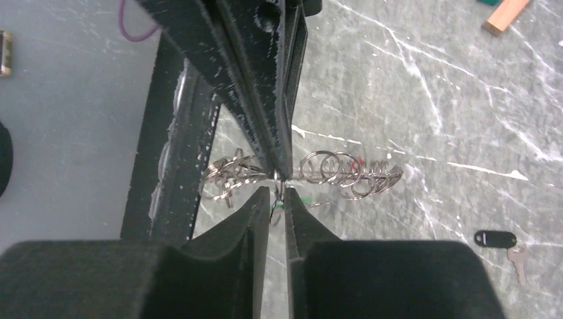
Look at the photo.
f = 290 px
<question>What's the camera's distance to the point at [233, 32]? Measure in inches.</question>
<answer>3.7 inches</answer>
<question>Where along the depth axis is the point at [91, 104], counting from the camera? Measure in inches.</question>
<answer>18.4 inches</answer>
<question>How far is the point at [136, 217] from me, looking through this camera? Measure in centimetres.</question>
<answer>45.3 centimetres</answer>
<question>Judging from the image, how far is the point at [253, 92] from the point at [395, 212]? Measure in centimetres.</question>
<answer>34.6 centimetres</answer>
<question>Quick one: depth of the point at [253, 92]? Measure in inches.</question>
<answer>4.3 inches</answer>
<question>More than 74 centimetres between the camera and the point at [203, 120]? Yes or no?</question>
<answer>No</answer>
